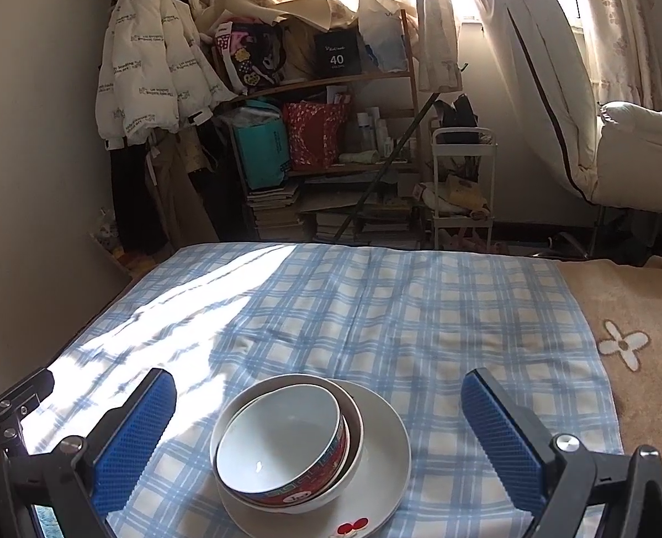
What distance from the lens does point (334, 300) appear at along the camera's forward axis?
20.44 inches

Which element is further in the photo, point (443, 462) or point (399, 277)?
point (399, 277)

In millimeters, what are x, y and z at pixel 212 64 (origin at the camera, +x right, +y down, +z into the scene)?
(-426, -752, 1035)

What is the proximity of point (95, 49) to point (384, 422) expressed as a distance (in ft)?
5.696

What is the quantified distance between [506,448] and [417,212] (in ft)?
4.047

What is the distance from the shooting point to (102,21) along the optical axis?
3.249 feet

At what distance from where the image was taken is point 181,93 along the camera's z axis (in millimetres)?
932

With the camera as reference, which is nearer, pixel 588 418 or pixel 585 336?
pixel 588 418

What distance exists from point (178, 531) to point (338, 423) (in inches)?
8.38

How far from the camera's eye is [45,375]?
14.5 cm

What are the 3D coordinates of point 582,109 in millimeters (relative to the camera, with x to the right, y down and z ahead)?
(583, -367, 562)

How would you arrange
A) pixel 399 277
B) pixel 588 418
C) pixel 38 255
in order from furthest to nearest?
1. pixel 38 255
2. pixel 399 277
3. pixel 588 418

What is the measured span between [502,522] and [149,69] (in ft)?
4.055

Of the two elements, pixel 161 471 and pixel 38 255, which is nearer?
pixel 161 471

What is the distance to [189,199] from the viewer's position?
48.41 inches

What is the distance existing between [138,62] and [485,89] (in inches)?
48.07

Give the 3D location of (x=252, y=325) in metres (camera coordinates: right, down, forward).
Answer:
(-0.116, 0.084, 0.493)

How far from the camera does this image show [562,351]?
0.353 metres

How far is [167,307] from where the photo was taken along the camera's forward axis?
21.92 inches

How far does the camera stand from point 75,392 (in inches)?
15.48

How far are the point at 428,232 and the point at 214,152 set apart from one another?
3.051 feet

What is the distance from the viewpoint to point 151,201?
1160mm

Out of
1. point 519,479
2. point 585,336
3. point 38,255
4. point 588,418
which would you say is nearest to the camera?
point 519,479
